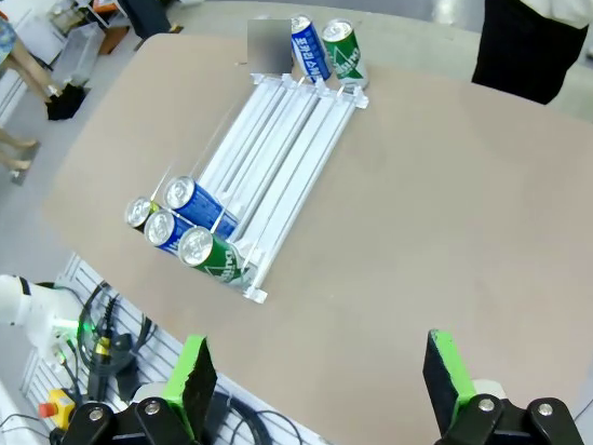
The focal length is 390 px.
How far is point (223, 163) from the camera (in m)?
0.68
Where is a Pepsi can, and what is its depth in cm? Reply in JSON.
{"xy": [187, 198], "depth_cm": 50.4}
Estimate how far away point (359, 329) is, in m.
0.52
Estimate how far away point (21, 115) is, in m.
2.91
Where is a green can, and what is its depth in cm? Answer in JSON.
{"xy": [340, 41], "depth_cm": 55.6}
